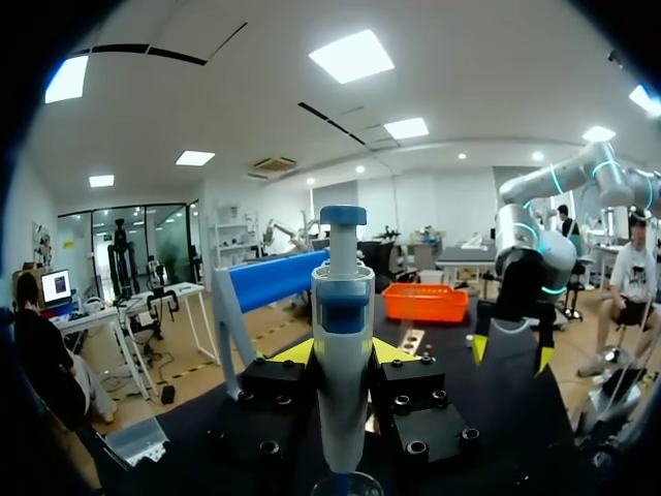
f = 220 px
Does point (x=442, y=140) lie beyond 7 m of the camera?
no
Find which of the pipette at (x=341, y=340) and point (x=293, y=284) lies farther from the camera. Use a full sentence.
Of the pair the pipette at (x=341, y=340) and point (x=293, y=284), the one farther out is point (x=293, y=284).
Relative to the camera, is point (x=416, y=256) nearer than point (x=280, y=312)?
no
How much further from the camera does point (x=166, y=331) appear to be than point (x=391, y=328)? Round it. Use a full sentence.
Point (x=166, y=331) is more remote from the camera than point (x=391, y=328) by 1.5 m.
How far does the camera sit from point (x=446, y=167)? Round it. Use a full sentence.
In this image, the depth of point (x=446, y=167) is roughly 4.7 m.
